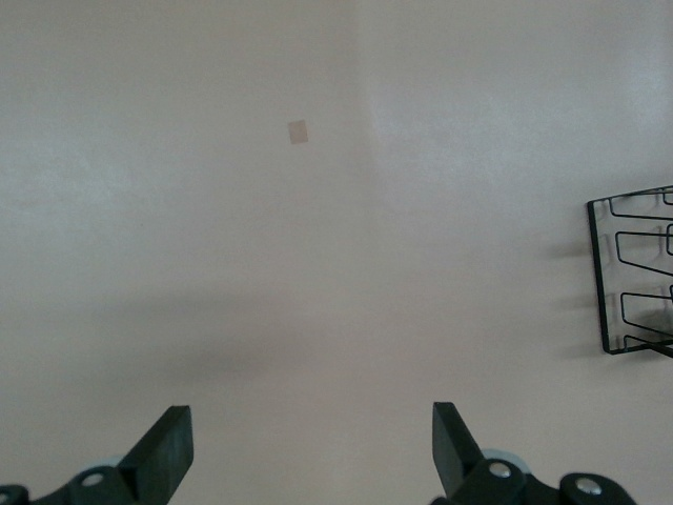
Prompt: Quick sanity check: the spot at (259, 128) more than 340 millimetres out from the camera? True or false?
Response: True

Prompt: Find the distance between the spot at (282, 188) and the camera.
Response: Approximately 564 millimetres.

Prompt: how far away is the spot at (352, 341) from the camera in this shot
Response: I'd say 587 millimetres.

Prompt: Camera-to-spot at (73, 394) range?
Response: Approximately 590 millimetres.

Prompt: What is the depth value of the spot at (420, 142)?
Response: The spot at (420, 142) sits about 559 millimetres away.

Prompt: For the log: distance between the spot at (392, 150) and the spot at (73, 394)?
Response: About 578 millimetres apart.

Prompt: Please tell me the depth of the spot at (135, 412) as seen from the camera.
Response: Close to 594 millimetres.

